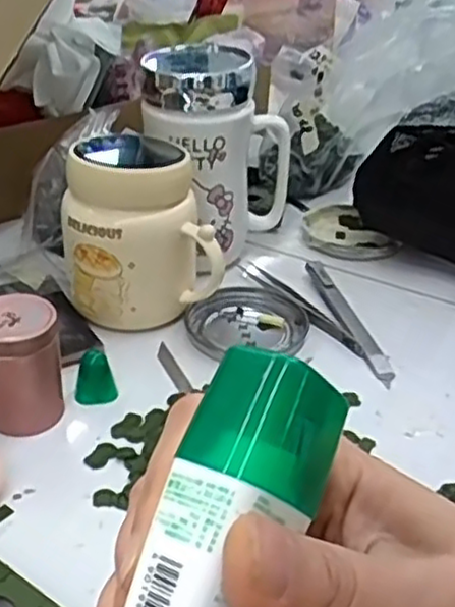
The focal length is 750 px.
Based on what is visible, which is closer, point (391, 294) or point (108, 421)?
point (108, 421)

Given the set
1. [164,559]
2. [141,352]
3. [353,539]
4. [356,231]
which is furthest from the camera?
[356,231]

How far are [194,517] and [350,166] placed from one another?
608 mm

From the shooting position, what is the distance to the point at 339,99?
711 mm

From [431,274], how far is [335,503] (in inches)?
16.03

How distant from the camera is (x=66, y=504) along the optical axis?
358mm

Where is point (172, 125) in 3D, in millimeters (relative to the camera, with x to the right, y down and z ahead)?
(-36, -114, 491)

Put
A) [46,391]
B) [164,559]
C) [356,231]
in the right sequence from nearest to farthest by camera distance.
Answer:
1. [164,559]
2. [46,391]
3. [356,231]

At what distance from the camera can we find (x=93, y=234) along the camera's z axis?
1.468 feet

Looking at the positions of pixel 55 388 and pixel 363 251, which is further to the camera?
pixel 363 251

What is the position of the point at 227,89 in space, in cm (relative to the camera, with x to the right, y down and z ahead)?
(-0.1, -13.8, 49.8)

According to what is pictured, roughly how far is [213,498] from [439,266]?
45.6 cm

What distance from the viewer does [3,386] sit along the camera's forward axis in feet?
1.268

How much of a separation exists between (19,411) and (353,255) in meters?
0.299

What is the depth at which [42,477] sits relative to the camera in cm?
37.2

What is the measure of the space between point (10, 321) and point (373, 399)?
0.211 meters

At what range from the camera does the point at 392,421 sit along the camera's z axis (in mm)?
425

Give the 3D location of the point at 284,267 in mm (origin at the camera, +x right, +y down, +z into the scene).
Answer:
(42, -26, 561)

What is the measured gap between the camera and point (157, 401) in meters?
0.428

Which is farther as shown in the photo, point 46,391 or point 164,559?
point 46,391

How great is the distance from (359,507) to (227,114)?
0.367m

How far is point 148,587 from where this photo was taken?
0.143 meters

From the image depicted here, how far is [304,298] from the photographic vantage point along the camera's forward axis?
518 mm
